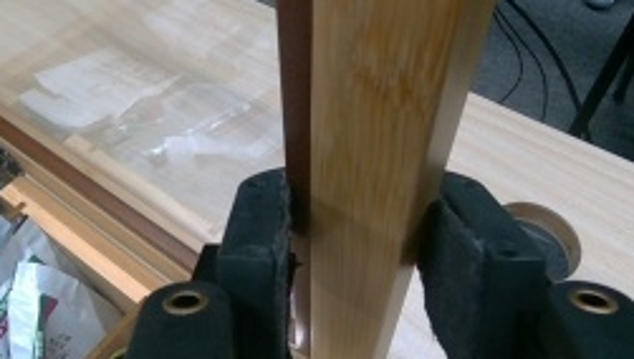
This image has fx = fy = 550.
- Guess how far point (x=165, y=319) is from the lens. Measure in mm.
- Point (x=165, y=319) sits about 65 mm away.
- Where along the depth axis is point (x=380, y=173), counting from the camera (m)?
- The camera is 0.080 m from point (x=380, y=173).
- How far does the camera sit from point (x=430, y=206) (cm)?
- About 9.1 cm.
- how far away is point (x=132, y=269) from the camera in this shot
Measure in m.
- The camera is 0.196 m from point (x=132, y=269).
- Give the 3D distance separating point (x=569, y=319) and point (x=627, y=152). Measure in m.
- They're about 1.261 m apart.
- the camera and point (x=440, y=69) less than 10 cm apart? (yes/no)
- Yes
